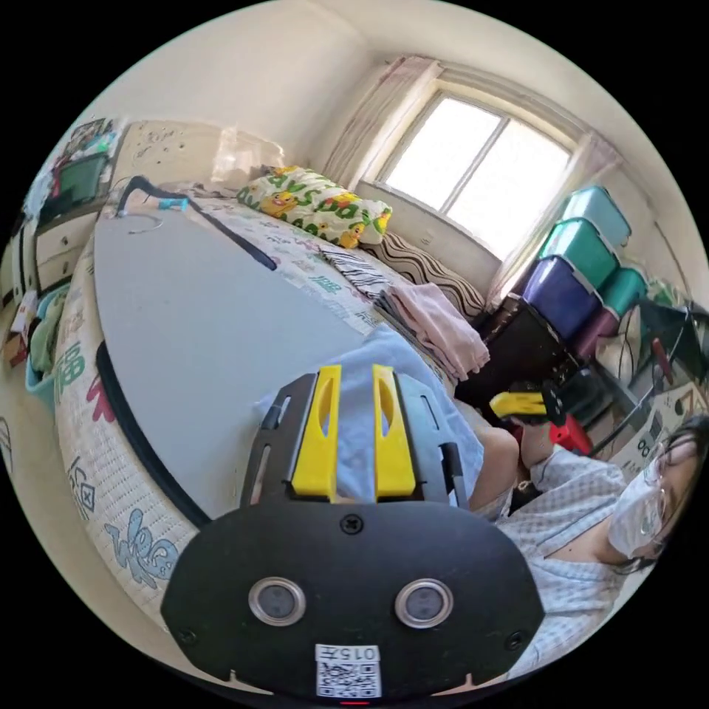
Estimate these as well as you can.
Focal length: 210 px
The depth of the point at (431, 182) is 140.7 cm.
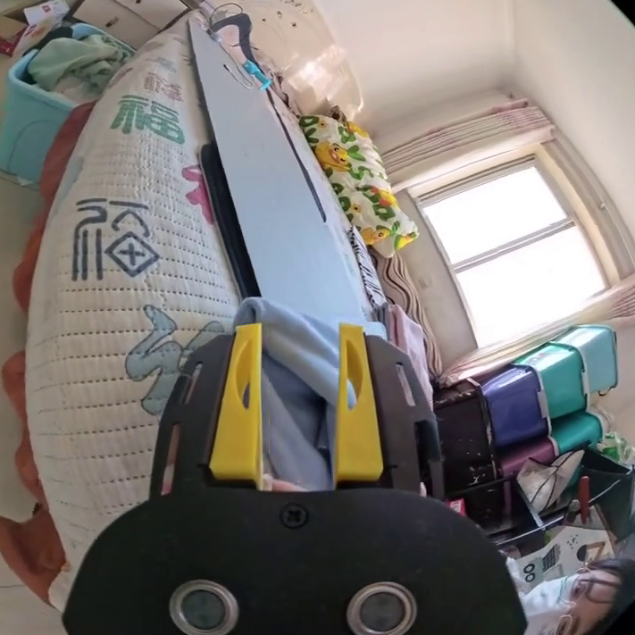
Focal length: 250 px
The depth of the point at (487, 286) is 186.3 cm.
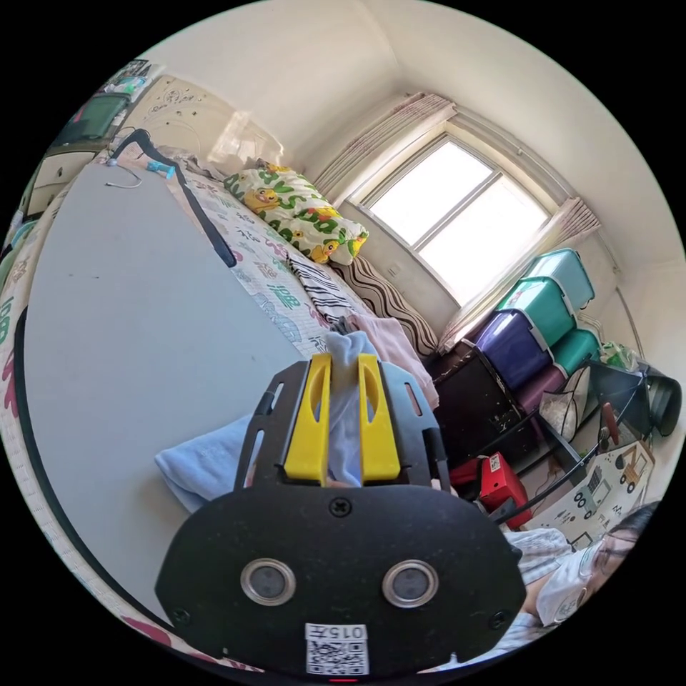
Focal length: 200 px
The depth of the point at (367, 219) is 160.4 cm.
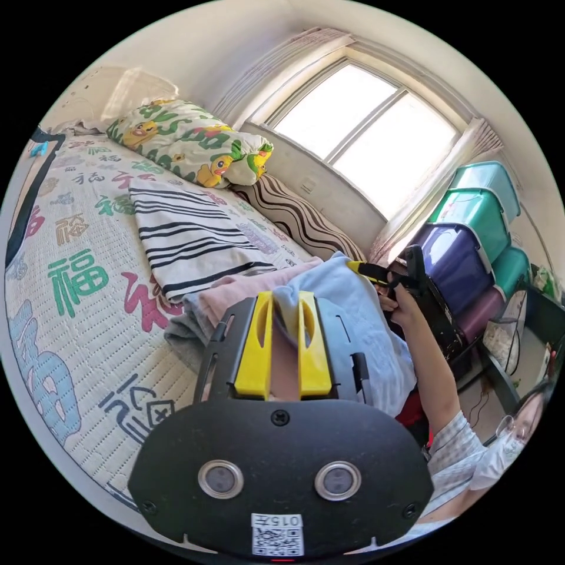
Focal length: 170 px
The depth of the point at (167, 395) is 12.1 cm.
